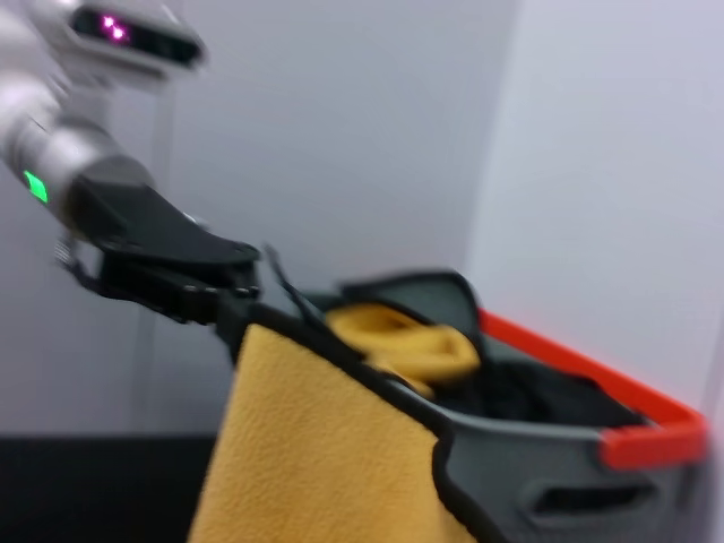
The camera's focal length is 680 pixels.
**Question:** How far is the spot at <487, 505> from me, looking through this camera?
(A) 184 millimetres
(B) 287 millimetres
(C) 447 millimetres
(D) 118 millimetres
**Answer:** (C)

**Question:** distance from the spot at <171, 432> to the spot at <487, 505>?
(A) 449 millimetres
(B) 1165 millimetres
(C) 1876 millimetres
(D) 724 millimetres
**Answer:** (A)

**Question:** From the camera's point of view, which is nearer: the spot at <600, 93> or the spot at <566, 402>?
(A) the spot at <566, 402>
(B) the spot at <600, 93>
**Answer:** (A)

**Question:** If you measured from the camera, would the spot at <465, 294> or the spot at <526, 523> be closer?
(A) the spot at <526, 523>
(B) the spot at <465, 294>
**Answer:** (A)

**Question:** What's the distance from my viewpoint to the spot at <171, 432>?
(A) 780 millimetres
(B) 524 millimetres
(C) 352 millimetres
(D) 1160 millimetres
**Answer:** (A)

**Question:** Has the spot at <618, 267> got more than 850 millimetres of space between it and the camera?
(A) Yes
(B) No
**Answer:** (B)

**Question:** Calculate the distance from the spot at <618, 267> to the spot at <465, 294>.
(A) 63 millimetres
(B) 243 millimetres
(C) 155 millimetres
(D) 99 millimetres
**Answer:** (C)

